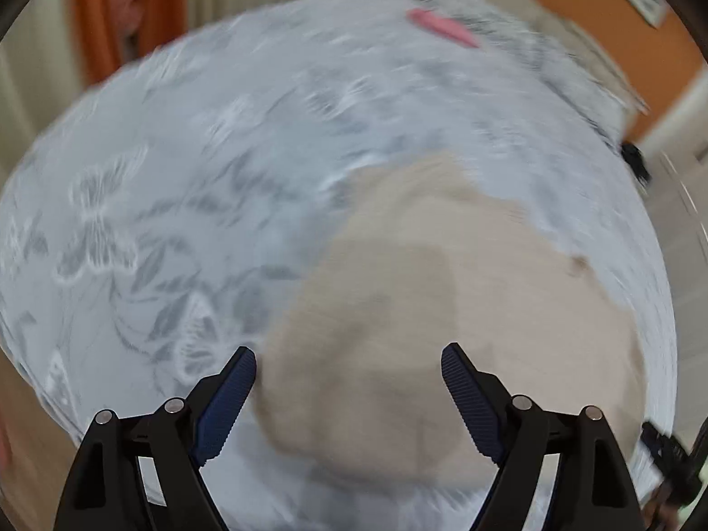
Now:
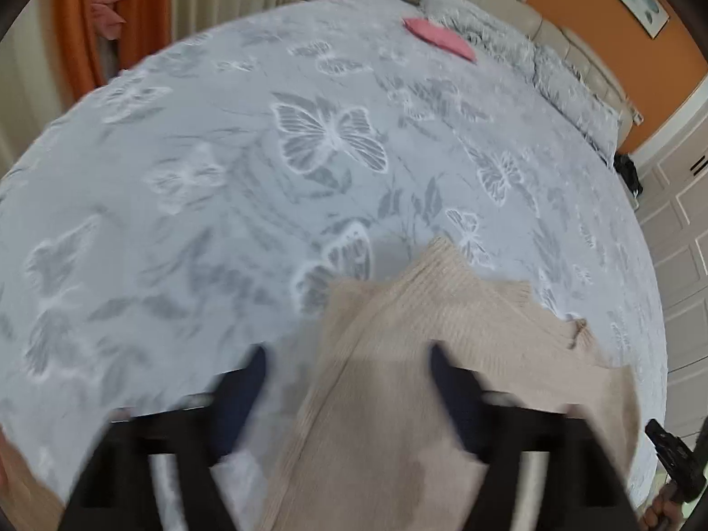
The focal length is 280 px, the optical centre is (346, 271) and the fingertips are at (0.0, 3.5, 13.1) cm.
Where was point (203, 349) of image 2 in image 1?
[240, 235]
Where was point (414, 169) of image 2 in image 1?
[420, 123]
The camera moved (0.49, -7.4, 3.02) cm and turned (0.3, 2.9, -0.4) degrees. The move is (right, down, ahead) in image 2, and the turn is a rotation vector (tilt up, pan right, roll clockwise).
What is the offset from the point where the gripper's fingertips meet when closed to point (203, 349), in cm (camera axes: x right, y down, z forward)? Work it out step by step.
Same point in image 1: (240, 235)
Lens distortion: too large to triangulate
Depth by eye ~ 15.4 cm
Right of the camera ~ -8.9 cm
Down from the camera ~ 4.8 cm
From the fingertips = (right, down, depth) - fingertips = (-8.9, 4.8, 15.4) - (0.0, 3.5, 13.1) = (-8.9, 1.3, 2.3) cm
If I closed now, would that point be between the fingertips? no
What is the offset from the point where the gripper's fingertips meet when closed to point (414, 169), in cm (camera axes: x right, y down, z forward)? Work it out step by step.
Same point in image 1: (420, 123)
Lens distortion: too large to triangulate
Depth by eye ~ 27.6 cm
Right of the camera ~ 7.1 cm
Down from the camera ~ -10.8 cm
From the fingertips = (right, down, depth) - fingertips = (7.1, -10.8, 27.6) - (0.0, 3.5, 13.1) = (7.1, -14.3, 14.5) cm
If I closed now, would that point be between the fingertips? no
